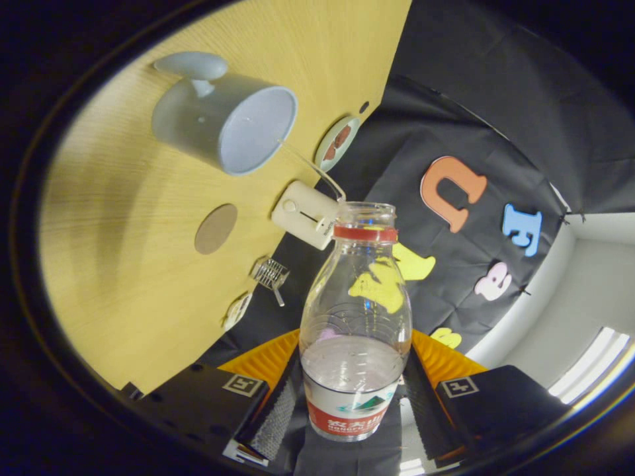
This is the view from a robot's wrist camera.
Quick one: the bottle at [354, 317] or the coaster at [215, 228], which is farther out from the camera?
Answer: the coaster
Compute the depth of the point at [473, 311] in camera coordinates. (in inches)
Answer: 35.8 inches
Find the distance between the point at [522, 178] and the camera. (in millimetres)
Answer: 676 millimetres
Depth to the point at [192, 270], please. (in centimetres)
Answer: 34.0 centimetres
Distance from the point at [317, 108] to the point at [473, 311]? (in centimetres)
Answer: 127.9 centimetres
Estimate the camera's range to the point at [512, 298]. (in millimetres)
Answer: 872 millimetres
